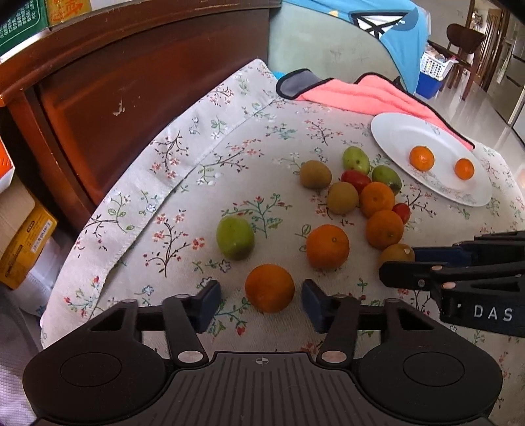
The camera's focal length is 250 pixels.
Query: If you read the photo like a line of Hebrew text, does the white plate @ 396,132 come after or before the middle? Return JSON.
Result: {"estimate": "before"}
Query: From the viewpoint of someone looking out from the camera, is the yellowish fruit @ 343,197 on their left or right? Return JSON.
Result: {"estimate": "right"}
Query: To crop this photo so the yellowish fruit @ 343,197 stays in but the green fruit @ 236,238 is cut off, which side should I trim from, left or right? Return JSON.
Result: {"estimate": "left"}
